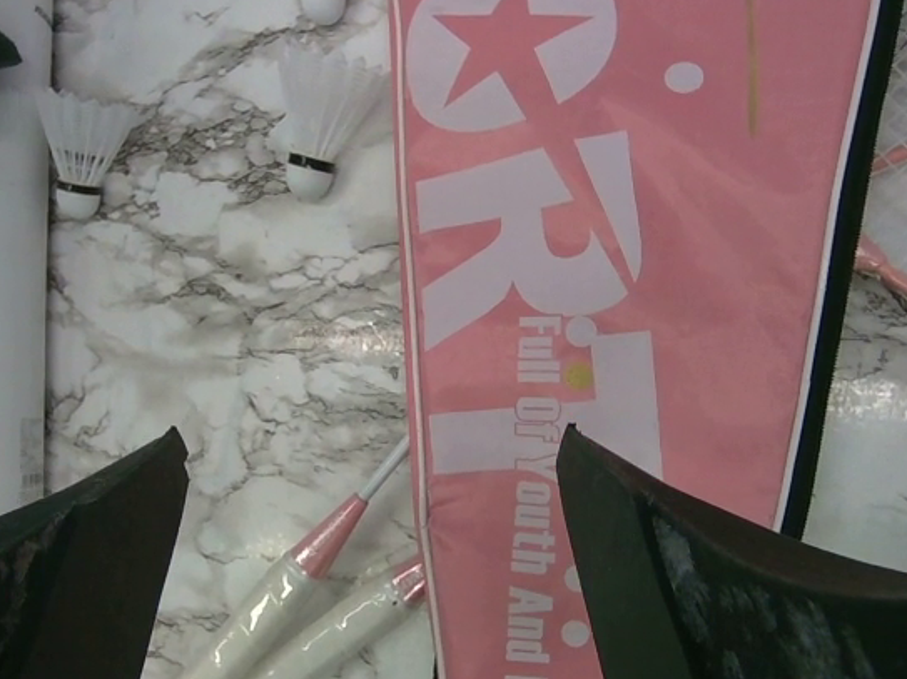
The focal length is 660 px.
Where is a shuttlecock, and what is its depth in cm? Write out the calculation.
Pixel: (86, 132)
Endpoints: (63, 215), (89, 101)
Span in the image = sqrt((89 - 63)^2 + (215 - 101)^2) = 117 px
Real span ≈ 7.7 cm
Depth = focal length * real span / span in the image = 660 * 7.7 / 117 = 43.4 cm
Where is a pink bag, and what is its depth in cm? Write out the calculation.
Pixel: (638, 134)
Endpoints: (410, 358), (834, 358)
Span in the image = 834 - 410 = 424 px
Real span ≈ 17.6 cm
Depth = focal length * real span / span in the image = 660 * 17.6 / 424 = 27.4 cm
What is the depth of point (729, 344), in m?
0.267
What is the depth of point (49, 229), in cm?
45.9
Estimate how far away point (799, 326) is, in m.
0.259
